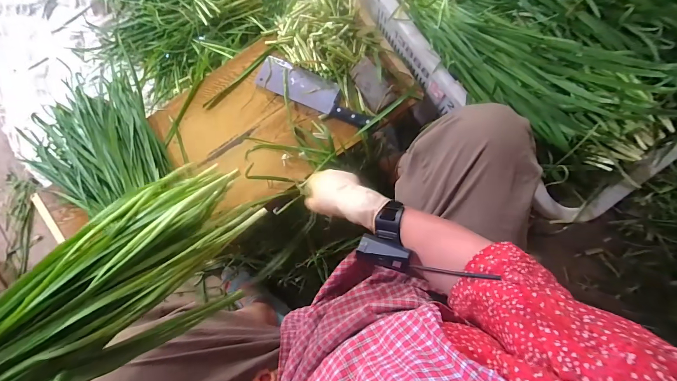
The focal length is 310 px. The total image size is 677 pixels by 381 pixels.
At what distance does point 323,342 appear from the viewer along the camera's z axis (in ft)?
1.330

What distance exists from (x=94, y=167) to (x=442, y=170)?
0.681m

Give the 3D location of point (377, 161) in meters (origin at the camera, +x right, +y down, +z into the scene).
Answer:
(0.098, -0.072, 0.785)

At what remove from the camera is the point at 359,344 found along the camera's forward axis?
324 mm

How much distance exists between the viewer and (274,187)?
26.08 inches

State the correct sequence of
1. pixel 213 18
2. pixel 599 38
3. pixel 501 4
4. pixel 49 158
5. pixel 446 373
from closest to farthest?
1. pixel 446 373
2. pixel 599 38
3. pixel 501 4
4. pixel 49 158
5. pixel 213 18

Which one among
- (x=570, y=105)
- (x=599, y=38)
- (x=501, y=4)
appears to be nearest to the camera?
(x=570, y=105)

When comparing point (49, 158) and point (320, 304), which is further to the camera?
point (49, 158)

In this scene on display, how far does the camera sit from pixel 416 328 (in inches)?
12.04

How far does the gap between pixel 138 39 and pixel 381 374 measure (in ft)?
3.640

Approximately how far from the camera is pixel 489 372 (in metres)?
0.238

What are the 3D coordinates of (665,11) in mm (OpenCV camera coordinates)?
(544, -297, 521)

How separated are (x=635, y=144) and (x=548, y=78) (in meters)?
0.163

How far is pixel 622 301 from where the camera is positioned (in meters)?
0.880

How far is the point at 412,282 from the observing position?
473 mm

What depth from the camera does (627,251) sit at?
94.3 centimetres

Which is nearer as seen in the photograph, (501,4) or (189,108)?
(501,4)

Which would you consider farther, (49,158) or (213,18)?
(213,18)

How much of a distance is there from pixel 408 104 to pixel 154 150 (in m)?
0.546

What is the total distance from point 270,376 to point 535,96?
62.0 centimetres

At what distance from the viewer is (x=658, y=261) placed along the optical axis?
883mm

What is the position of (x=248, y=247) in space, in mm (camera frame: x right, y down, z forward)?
(-256, 161, 877)

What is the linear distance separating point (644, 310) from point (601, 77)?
29.09 inches
